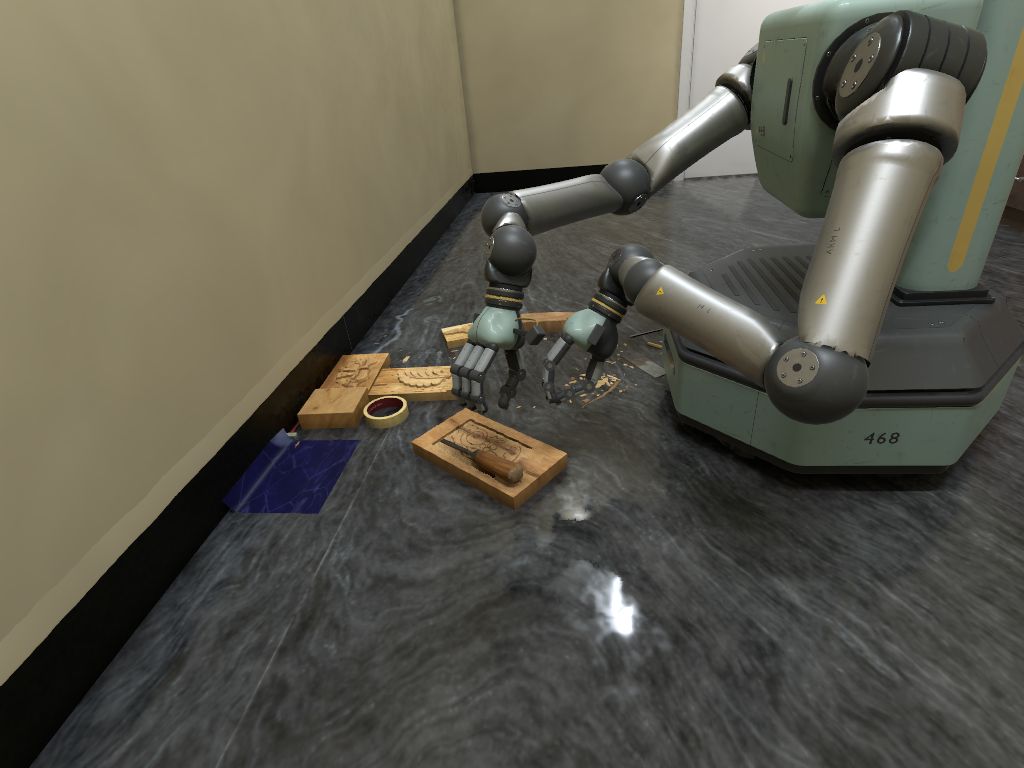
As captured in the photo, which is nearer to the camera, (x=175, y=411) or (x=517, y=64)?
(x=175, y=411)

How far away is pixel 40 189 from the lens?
25.09 inches

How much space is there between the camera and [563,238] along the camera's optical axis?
223.8 centimetres

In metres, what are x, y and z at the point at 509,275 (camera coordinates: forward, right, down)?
(0.835, -0.004, -0.165)

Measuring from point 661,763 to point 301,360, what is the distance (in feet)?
3.27

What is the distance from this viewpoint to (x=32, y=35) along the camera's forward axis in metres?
0.63

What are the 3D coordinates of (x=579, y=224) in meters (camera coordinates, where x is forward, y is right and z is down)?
(2.406, 0.296, -0.699)

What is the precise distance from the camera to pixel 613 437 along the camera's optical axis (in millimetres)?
1045

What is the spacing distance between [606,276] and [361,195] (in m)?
0.98

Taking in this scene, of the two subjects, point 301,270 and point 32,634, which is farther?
point 301,270

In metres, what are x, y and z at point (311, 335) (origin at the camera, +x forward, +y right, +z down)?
(1.260, -0.460, -0.111)

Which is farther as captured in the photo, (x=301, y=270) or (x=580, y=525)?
(x=301, y=270)

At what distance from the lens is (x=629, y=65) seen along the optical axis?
2794mm

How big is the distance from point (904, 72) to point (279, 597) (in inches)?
38.79

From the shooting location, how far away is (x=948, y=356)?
30.16 inches

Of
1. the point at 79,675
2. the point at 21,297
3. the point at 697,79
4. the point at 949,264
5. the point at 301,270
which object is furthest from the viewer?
the point at 697,79

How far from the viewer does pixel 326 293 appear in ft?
4.39

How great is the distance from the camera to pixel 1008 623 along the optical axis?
2.161 feet

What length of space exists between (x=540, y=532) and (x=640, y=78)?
2.73 metres

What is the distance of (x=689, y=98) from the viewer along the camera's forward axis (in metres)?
2.85

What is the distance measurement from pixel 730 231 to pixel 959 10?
5.027 feet

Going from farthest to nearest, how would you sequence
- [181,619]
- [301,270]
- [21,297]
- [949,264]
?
[301,270] → [949,264] → [181,619] → [21,297]
